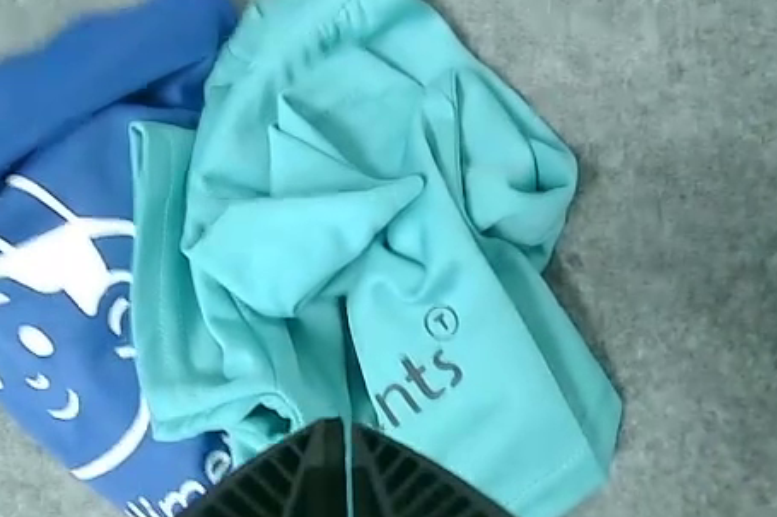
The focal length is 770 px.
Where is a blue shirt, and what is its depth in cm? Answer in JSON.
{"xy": [35, 290], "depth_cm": 24.8}
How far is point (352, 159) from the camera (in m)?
0.26
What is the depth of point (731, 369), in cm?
27.3
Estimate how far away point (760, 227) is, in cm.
27.4
